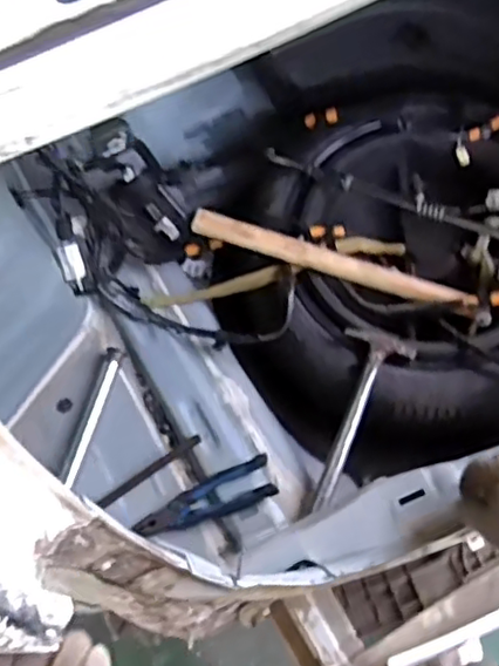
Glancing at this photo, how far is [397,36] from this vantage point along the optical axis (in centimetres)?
120.1

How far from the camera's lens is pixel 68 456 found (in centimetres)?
96.9

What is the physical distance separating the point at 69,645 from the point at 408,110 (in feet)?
3.13

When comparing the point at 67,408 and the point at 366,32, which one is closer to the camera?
the point at 67,408

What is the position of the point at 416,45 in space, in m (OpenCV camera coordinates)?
(0.284, -0.486, 1.196)

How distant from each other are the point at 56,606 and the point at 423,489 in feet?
1.23

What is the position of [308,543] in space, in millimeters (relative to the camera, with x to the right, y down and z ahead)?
(58, 202, 675)

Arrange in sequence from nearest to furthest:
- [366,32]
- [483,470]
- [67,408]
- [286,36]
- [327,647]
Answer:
[286,36] → [483,470] → [327,647] → [67,408] → [366,32]

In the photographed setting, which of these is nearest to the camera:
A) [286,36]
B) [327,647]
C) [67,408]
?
[286,36]

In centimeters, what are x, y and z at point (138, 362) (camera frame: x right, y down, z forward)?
(-15.3, 4.3, 102.0)

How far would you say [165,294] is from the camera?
3.507ft

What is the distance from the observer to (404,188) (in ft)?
3.79

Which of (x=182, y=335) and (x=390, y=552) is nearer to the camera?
(x=390, y=552)

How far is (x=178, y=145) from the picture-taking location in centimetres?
130.6

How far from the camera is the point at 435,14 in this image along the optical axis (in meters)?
1.21

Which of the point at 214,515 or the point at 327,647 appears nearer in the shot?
the point at 327,647

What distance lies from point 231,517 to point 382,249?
445mm

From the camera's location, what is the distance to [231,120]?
1343 millimetres

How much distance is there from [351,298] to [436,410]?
201mm

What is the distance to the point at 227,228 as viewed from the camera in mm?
1022

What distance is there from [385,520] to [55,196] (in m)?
0.60

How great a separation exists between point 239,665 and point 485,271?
81.7cm

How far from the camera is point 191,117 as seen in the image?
1.30m
